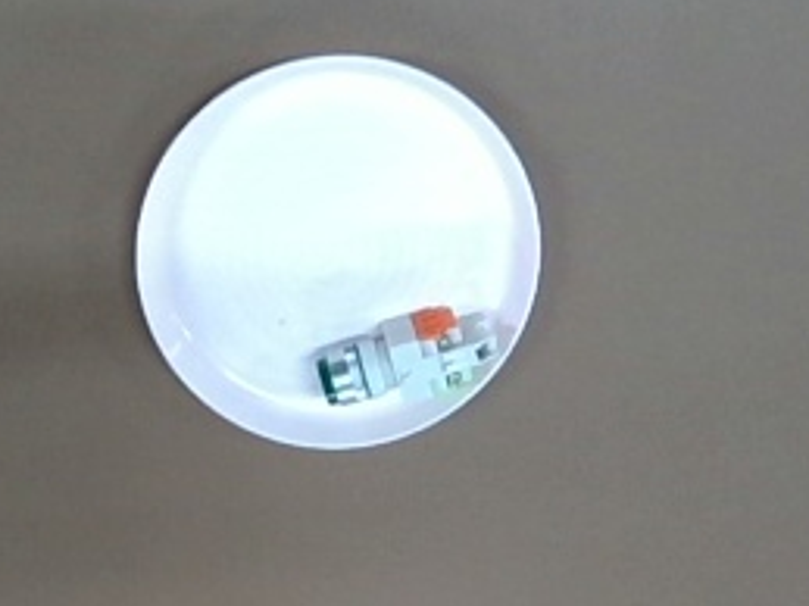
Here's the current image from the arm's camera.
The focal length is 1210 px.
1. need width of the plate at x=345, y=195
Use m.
~0.186m
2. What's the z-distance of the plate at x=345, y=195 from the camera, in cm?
~55.9cm
